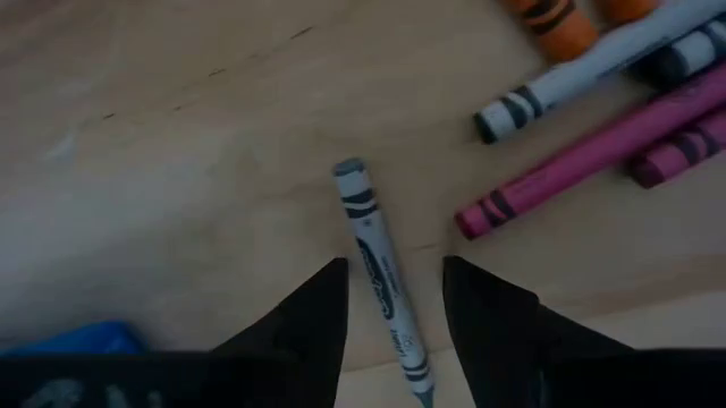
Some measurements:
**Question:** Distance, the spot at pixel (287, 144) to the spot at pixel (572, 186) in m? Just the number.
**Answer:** 0.073

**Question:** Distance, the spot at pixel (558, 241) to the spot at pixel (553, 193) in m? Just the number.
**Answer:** 0.019

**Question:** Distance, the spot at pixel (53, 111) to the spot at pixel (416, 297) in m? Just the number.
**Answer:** 0.116

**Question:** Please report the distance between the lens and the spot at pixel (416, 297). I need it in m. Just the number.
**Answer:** 0.114

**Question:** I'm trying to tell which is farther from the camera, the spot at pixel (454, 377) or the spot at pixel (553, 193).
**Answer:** spot at pixel (454, 377)

